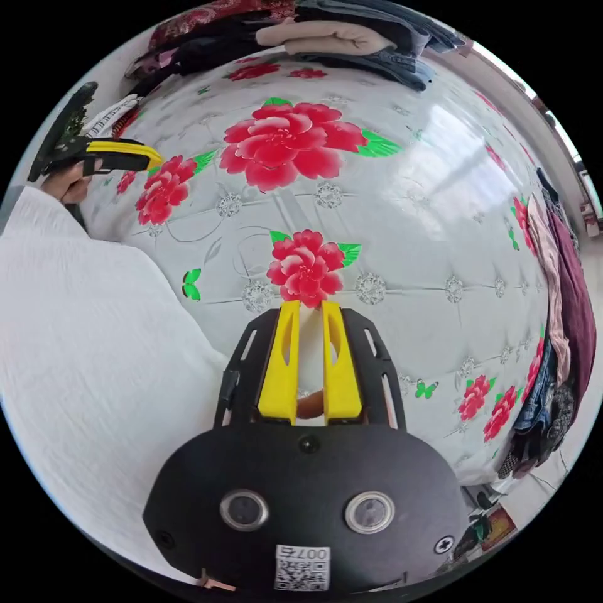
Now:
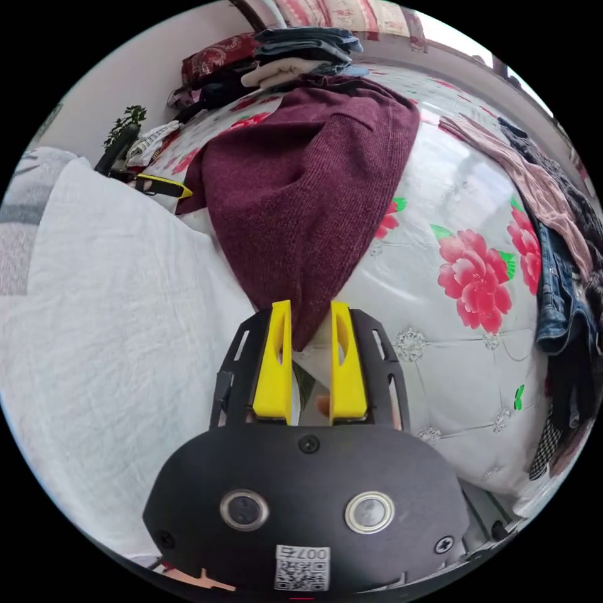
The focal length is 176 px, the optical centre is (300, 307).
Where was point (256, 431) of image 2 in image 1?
on the gripper
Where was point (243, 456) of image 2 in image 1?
on the gripper
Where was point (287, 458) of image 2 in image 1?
on the gripper
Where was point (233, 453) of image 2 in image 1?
on the gripper
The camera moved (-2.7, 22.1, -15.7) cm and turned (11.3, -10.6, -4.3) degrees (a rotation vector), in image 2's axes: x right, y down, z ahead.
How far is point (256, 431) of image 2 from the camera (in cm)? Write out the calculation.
Match in image 1: it moves with the camera, so can't triangulate
Estimated depth ≈ 4.7 cm
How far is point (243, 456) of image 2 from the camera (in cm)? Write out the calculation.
Match in image 1: it moves with the camera, so can't triangulate
Estimated depth ≈ 4.0 cm
